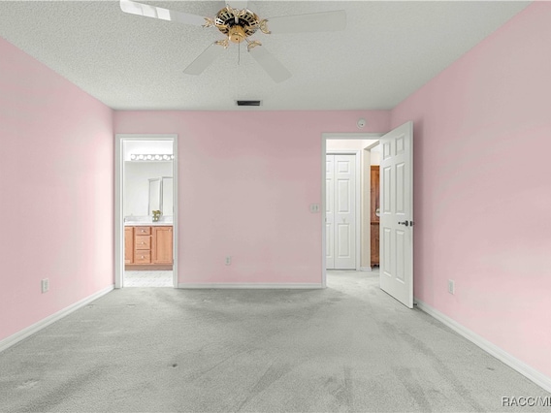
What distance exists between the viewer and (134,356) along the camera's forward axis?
2.27m

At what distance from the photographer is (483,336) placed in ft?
8.25

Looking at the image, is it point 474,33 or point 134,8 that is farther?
point 474,33

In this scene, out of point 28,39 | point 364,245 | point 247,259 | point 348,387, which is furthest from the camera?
point 364,245

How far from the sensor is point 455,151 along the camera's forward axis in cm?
290

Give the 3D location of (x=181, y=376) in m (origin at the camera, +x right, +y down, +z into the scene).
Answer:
(-0.60, 1.08, 2.01)

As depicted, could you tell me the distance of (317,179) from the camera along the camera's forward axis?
14.1ft

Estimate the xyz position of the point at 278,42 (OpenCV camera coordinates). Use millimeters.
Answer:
(24, -1260, 2456)

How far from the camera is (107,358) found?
2.23 meters

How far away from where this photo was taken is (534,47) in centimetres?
207

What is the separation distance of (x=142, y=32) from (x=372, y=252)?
4.76 m

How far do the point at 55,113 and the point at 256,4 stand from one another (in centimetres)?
227

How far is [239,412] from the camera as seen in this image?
1680 millimetres

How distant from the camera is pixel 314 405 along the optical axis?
175 cm

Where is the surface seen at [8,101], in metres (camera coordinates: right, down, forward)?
(-2.09, -0.82, 2.42)

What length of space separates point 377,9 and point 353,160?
3.59 metres

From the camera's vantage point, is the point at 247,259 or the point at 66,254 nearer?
the point at 66,254

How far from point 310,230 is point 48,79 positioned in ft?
10.8

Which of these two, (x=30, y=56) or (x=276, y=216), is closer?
(x=30, y=56)

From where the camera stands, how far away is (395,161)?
3.76m

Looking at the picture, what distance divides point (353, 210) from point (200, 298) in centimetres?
303

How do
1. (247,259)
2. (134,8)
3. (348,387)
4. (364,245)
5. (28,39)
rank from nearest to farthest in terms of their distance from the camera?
(134,8), (348,387), (28,39), (247,259), (364,245)

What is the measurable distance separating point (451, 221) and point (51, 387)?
3272mm
